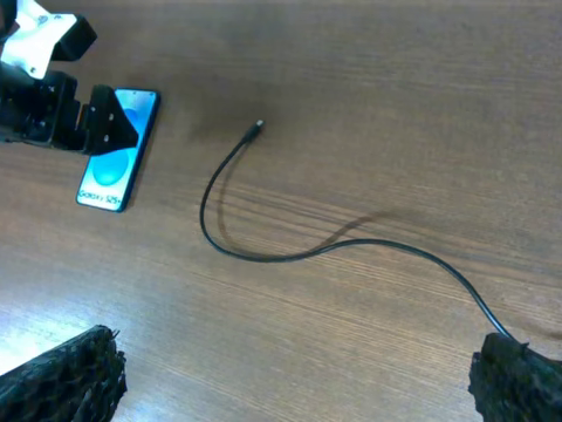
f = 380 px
the phone at x=110, y=174 ahead of fingertips along the gripper's axis - 36.9 centimeters
TCP lateral offset to the phone at x=110, y=174 - 23.7 centimeters left
